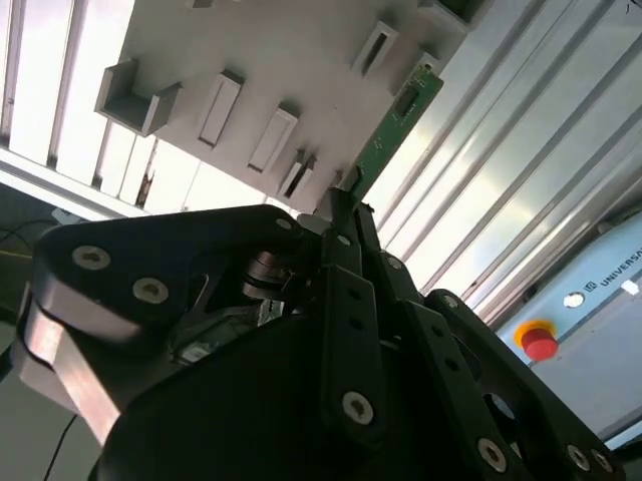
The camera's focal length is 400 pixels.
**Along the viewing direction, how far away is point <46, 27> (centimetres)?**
About 29cm from the camera.

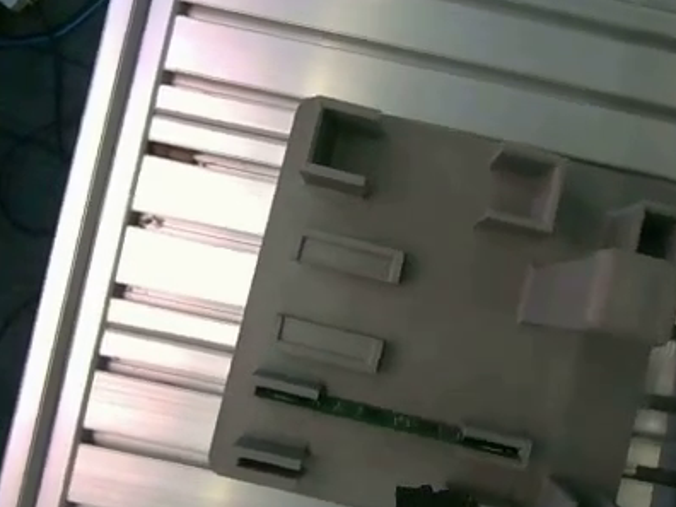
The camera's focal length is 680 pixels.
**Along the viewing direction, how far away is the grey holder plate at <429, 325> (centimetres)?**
About 36cm from the camera.

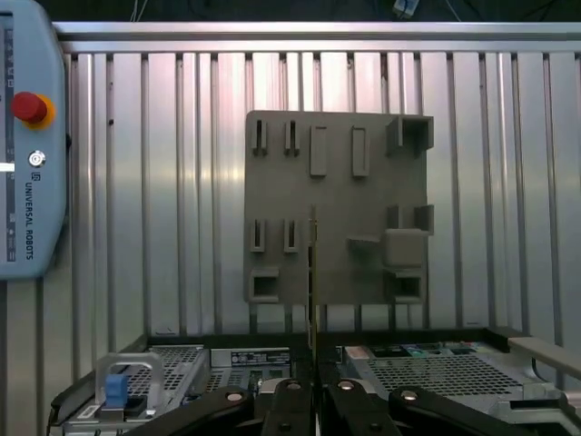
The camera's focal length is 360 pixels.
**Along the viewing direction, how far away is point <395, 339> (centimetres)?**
About 39cm from the camera.

